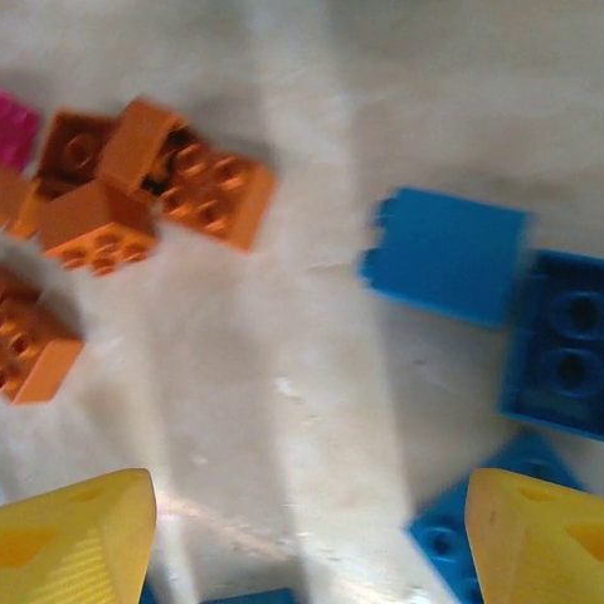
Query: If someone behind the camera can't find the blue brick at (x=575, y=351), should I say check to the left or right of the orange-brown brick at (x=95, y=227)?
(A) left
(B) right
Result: (B)
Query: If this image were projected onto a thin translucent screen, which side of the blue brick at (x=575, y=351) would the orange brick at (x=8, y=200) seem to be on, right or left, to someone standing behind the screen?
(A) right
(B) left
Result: (A)
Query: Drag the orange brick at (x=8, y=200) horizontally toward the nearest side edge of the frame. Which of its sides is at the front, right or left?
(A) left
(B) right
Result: (A)
